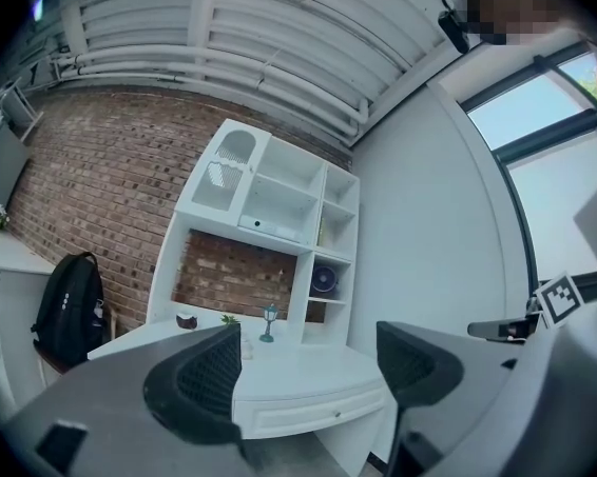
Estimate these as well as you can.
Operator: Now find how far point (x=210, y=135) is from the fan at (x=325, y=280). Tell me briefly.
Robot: Best guess: 1466mm.
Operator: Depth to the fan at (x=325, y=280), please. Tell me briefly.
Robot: Roughly 909mm.
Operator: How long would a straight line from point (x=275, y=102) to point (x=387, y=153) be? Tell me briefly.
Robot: roughly 1154mm
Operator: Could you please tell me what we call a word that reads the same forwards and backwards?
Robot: A palindrome
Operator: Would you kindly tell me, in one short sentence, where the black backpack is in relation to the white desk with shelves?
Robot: The black backpack is to the left of the white desk, in front of the brick wall.
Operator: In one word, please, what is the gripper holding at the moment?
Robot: Nothing
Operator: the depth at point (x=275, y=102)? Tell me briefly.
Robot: The camera is 1280mm from point (x=275, y=102).
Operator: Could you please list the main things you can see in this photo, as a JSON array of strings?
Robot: ["white desk with shelves", "brick wall", "black backpack", "small lamp-post-shaped ornament", "dark round fan-like object", "window", "white ceiling pipes", "black-and-white square marker", "gripper fingers"]
